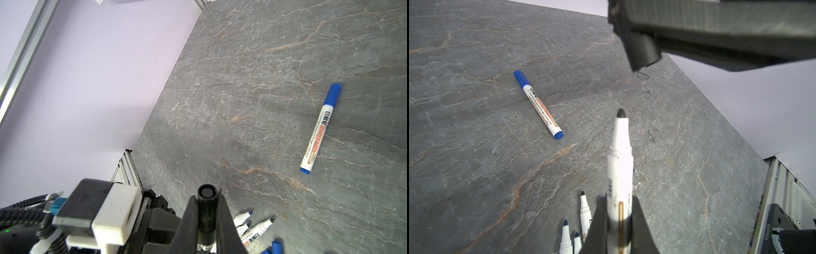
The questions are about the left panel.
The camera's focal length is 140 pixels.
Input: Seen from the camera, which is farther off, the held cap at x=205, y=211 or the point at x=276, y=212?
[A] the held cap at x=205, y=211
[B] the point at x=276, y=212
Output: [B] the point at x=276, y=212
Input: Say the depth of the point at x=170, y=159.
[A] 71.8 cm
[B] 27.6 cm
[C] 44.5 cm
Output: [C] 44.5 cm
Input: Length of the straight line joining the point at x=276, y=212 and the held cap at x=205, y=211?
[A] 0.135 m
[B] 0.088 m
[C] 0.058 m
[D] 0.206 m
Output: [D] 0.206 m
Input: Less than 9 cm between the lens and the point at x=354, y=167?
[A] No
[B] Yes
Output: [A] No
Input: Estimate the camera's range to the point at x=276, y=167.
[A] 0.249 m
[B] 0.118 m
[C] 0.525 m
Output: [A] 0.249 m
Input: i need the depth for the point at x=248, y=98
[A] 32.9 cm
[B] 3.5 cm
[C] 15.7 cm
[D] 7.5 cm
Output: [A] 32.9 cm
